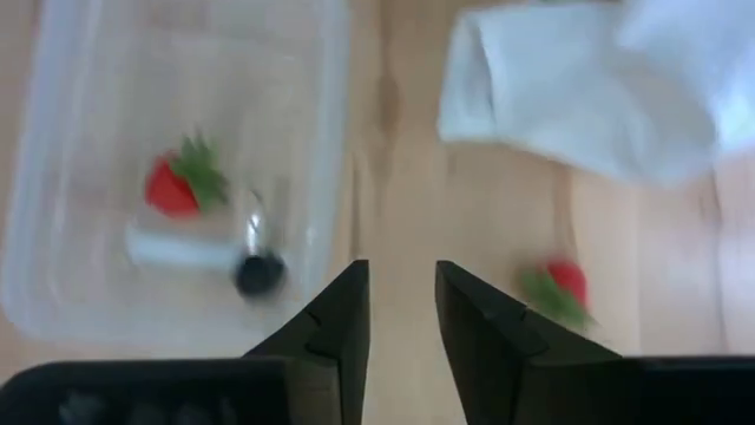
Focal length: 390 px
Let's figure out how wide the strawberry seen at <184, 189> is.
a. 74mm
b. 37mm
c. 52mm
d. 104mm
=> b. 37mm
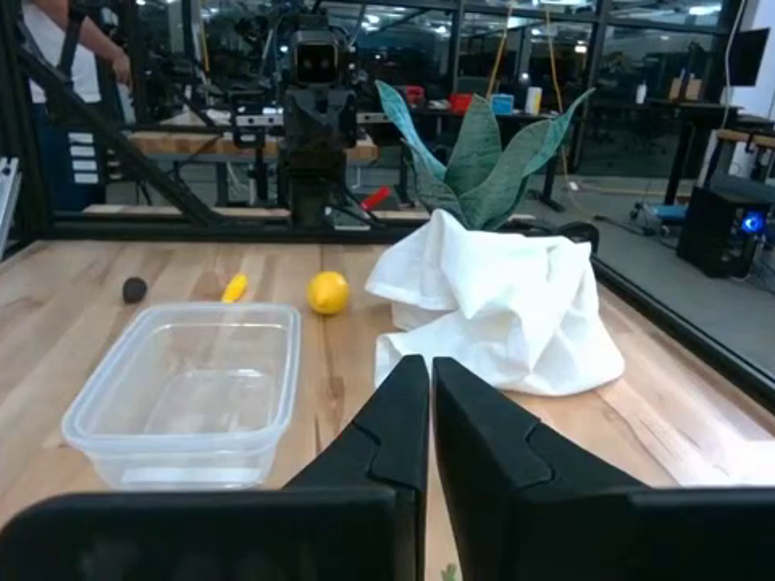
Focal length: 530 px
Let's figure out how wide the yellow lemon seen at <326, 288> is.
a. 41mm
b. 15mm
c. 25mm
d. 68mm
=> a. 41mm
